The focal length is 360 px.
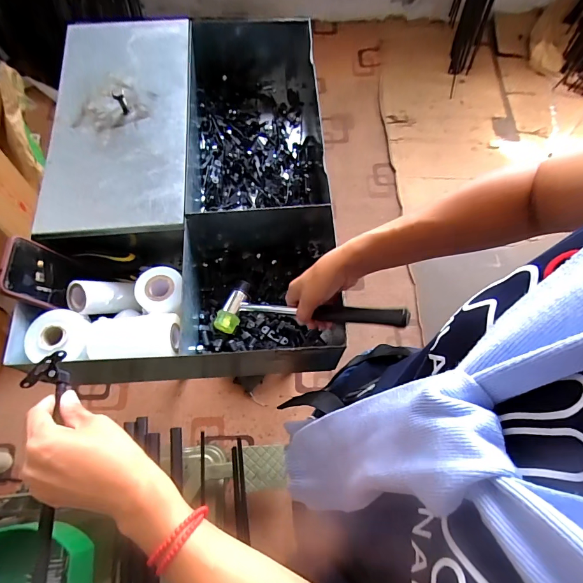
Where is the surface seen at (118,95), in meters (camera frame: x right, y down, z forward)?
(-0.249, -0.276, 0.561)

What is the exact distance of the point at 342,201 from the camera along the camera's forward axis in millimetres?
1751

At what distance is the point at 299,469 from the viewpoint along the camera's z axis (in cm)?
38.7

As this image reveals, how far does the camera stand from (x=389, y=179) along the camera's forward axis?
1795 mm

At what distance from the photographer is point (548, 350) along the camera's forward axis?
0.16m

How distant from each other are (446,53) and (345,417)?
244.3 cm

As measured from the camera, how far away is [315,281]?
1.352ft

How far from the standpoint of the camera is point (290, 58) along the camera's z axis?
891 mm

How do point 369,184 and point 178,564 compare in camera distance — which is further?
point 369,184

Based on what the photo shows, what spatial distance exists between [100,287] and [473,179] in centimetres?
178.6

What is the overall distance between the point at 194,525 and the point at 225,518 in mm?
953

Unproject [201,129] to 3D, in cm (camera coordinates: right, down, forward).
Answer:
(-16.6, -28.8, 70.5)

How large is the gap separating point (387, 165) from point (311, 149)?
1241 millimetres

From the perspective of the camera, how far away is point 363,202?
1762mm

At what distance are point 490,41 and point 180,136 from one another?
2339 millimetres

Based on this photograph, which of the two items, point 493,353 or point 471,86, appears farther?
point 471,86

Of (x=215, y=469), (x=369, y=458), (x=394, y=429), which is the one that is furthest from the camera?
(x=215, y=469)

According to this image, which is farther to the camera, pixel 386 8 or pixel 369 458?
pixel 386 8

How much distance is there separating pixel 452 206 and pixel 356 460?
0.846ft

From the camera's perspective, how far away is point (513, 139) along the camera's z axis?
188.3cm

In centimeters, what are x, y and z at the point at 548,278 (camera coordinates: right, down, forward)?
(12.8, -0.5, 18.4)

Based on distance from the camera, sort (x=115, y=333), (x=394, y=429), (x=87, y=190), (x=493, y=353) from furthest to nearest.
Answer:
(x=87, y=190) → (x=115, y=333) → (x=394, y=429) → (x=493, y=353)

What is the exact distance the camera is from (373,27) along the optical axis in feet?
7.65
